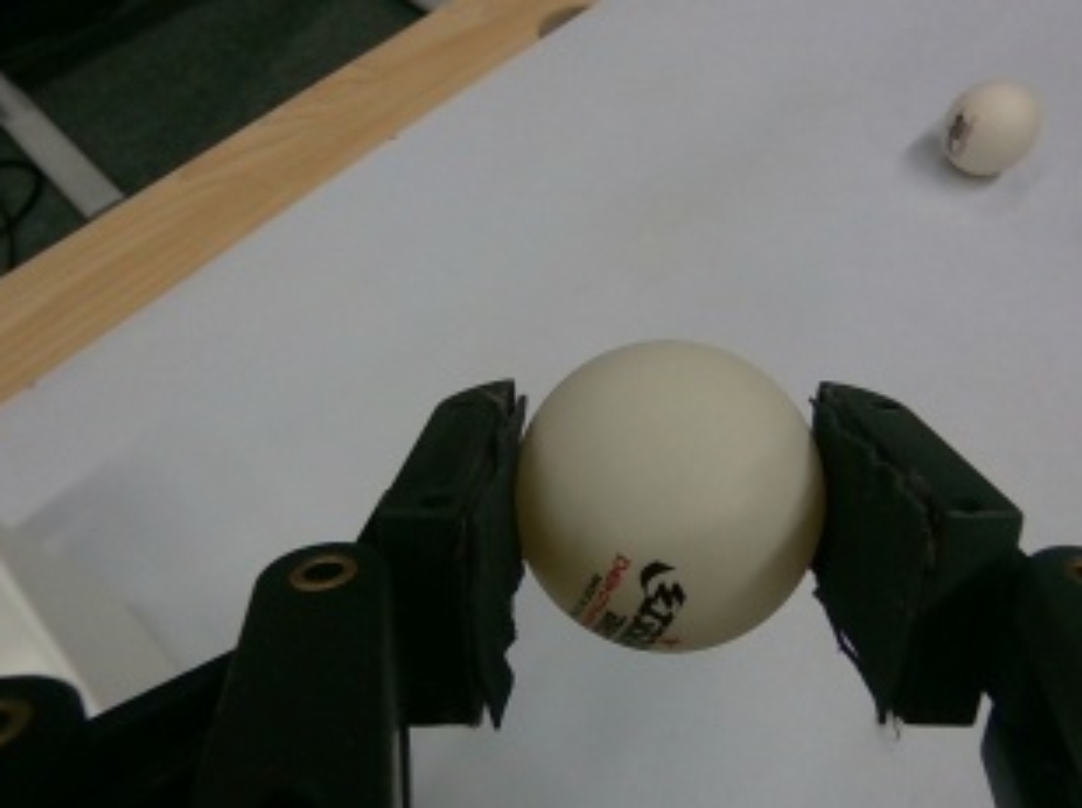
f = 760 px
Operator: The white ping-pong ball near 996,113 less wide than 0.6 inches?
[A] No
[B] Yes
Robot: A
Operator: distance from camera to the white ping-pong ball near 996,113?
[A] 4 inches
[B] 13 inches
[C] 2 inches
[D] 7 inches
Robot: B
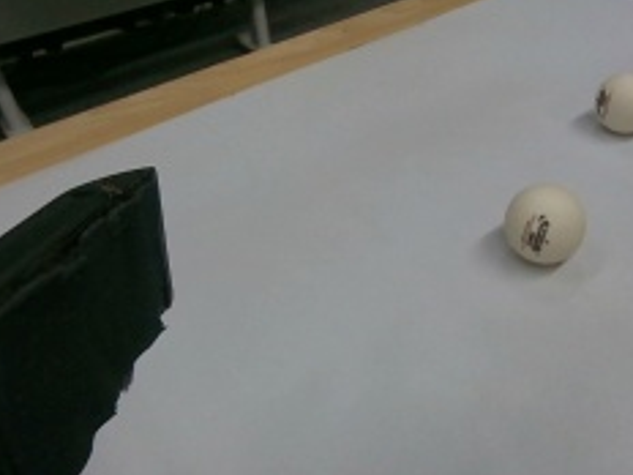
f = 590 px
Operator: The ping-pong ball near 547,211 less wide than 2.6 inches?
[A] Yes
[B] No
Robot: A
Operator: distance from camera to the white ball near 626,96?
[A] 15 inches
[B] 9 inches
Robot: A
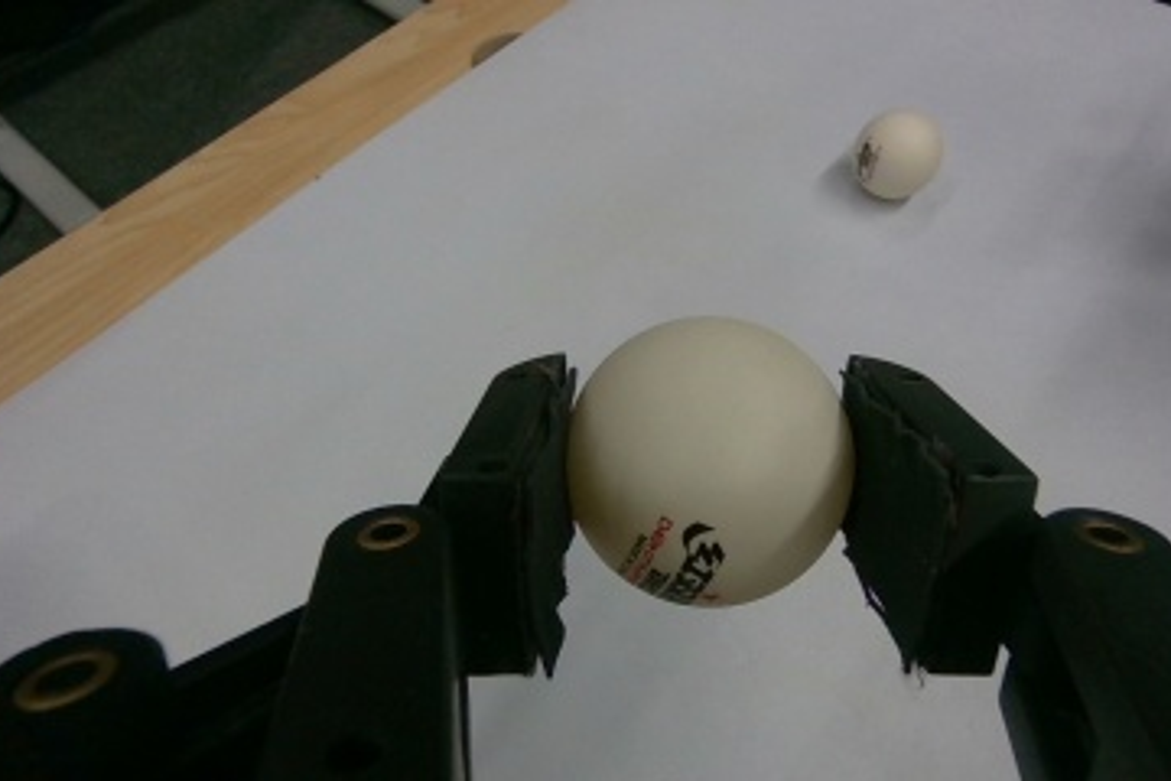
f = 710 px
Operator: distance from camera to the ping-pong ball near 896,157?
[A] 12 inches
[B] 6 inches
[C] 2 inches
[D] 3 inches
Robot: A
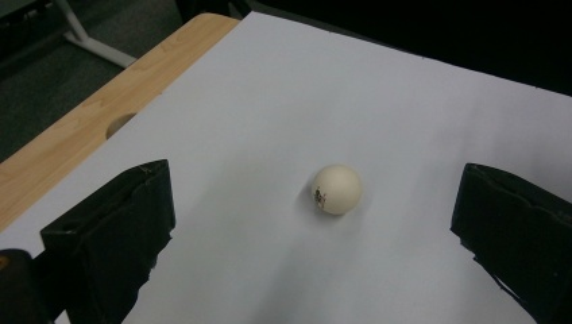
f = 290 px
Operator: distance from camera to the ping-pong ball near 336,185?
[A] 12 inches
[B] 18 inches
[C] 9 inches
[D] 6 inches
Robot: C
